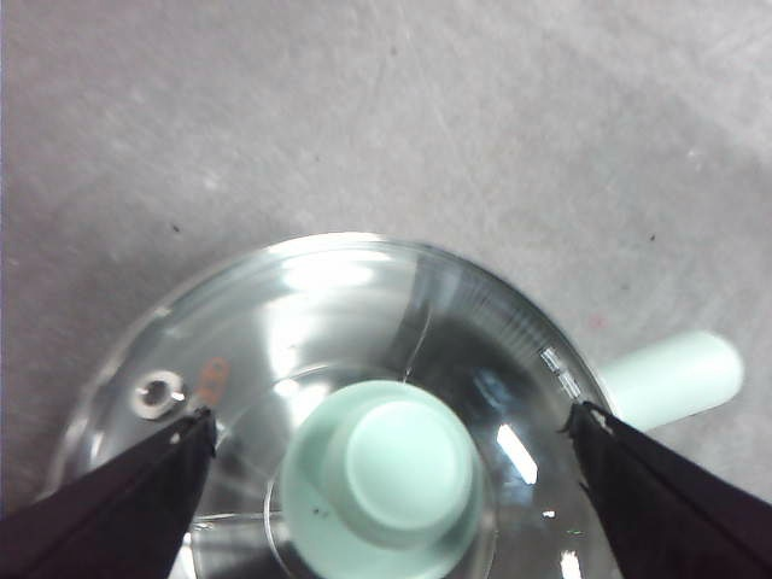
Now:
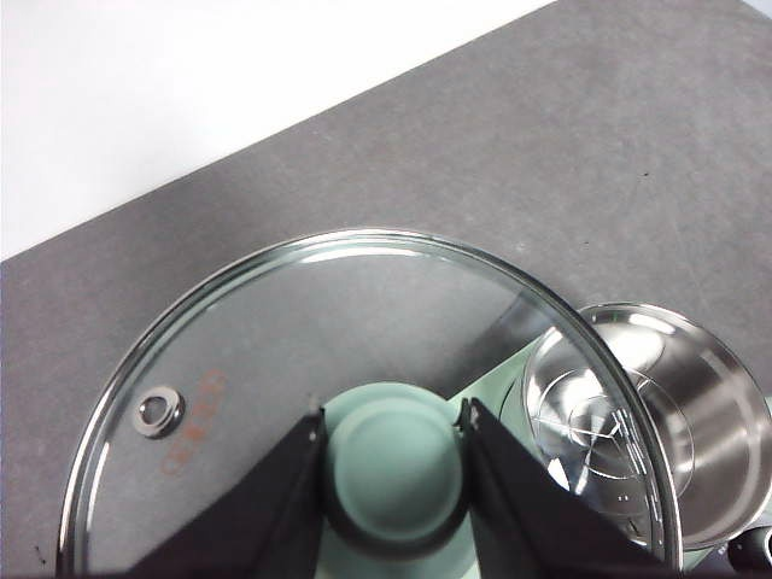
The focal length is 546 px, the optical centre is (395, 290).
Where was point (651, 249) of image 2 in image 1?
[412, 156]
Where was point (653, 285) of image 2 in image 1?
[420, 208]
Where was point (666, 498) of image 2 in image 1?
moved
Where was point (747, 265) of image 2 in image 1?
[539, 160]
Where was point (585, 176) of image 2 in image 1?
[307, 62]
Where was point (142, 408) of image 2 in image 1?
moved
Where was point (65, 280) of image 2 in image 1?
out of view
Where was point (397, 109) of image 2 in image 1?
out of view
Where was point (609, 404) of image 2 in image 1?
moved
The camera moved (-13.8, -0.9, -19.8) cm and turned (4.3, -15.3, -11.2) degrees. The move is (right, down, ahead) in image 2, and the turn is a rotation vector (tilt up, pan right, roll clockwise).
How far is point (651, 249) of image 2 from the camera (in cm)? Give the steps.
In image 1: (412, 156)
Lens distortion: small
Without the rotation = (412, 156) rotated by (-4.3, 15.3, 11.2) degrees = (584, 214)
Shift in x = 584 - 651 = -67 px
Pixels from centre = 584 - 395 = 189 px
Depth = (focal length × move right - pixels from centre × move ahead) / shift = (546 × (-13.8) - 189 × (-19.8)) / (-67) = (-7534.8 - (-3742.2)) / (-67) = -3792.6 / (-67) = 56.6 cm
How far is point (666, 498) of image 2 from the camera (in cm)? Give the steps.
In image 1: it moved, so can't triangulate
Depth ≈ 14.6 cm
